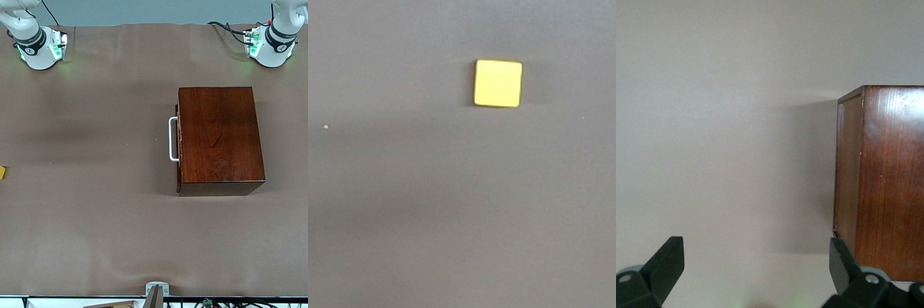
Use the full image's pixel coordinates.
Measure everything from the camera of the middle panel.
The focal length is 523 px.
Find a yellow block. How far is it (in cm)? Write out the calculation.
Pixel: (496, 82)
Edge pixels: (471, 82), (520, 84)
Span in the image = sqrt((520 - 471)^2 + (84 - 82)^2) = 49 px
Physical span ≈ 5.3 cm
Distance from the camera = focal length * physical span / span in the image = 523 * 5.3 / 49 = 56.6 cm
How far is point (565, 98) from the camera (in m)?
0.63
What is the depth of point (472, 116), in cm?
63.0
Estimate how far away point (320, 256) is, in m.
0.67
